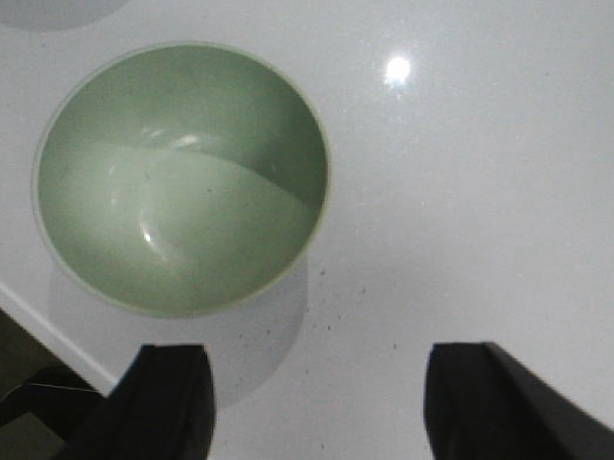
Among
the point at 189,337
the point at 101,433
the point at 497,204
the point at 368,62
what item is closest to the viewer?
the point at 101,433

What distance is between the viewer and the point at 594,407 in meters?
0.296

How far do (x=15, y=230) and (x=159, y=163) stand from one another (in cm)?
8.9

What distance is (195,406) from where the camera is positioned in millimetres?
97

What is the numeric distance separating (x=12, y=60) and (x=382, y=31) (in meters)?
0.223

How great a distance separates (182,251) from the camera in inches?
11.91

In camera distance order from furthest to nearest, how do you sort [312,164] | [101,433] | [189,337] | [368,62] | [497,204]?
[368,62] > [497,204] > [189,337] > [312,164] > [101,433]

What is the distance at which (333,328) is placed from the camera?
0.305 meters

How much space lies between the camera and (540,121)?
34.1 cm

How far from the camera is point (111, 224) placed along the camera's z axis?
29.3cm

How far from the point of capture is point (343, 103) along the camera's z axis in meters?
0.343

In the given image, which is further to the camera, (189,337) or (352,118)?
(352,118)

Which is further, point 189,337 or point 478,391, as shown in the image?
point 189,337

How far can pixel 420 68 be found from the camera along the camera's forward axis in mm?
350

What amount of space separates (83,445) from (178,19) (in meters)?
0.320

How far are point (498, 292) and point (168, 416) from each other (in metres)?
0.255

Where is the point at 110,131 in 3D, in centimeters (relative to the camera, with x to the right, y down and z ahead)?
(-9.8, -4.9, 29.0)

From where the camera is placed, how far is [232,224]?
306 millimetres

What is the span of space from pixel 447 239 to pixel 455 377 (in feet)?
0.747

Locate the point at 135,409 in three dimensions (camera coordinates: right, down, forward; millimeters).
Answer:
(-27, 28, 91)

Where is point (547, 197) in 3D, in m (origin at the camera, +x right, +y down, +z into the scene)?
(0.136, -0.018, 0.328)

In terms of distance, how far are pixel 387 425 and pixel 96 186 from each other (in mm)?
189
